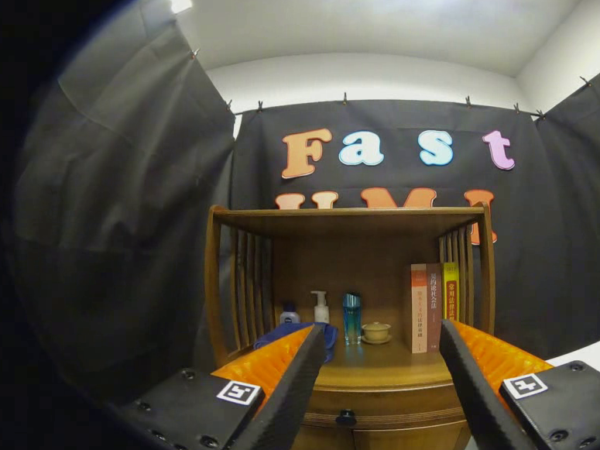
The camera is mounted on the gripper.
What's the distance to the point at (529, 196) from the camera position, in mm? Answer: 962
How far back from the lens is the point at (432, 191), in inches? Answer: 43.0
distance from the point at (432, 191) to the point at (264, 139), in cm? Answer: 103.8
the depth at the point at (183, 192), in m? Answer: 1.080
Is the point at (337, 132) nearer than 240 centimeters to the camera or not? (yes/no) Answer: yes
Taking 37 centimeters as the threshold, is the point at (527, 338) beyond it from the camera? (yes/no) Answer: yes
